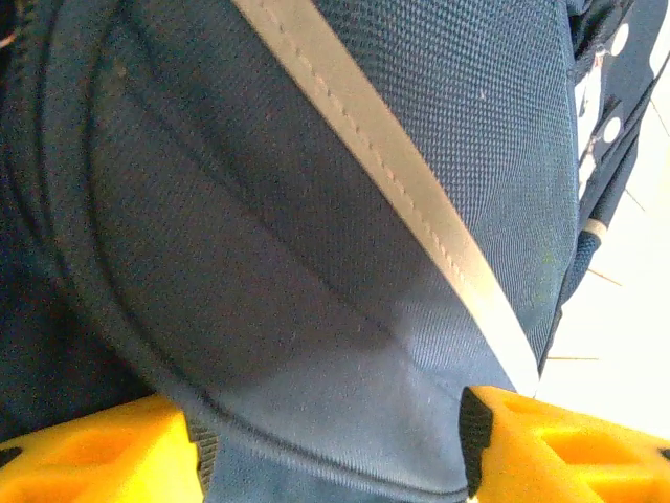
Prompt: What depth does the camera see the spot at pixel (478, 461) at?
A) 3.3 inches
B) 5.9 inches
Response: A

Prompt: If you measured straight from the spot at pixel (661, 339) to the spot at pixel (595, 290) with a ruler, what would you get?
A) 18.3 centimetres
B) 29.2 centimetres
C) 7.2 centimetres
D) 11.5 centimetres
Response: A

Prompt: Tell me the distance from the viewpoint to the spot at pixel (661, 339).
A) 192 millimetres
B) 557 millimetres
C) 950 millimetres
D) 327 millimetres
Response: B

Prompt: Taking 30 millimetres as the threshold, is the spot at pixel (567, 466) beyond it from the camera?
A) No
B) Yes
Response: B

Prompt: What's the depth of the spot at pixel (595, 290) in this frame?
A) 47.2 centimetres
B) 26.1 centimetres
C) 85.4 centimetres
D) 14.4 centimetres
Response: A

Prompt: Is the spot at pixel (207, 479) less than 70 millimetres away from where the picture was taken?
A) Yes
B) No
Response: B

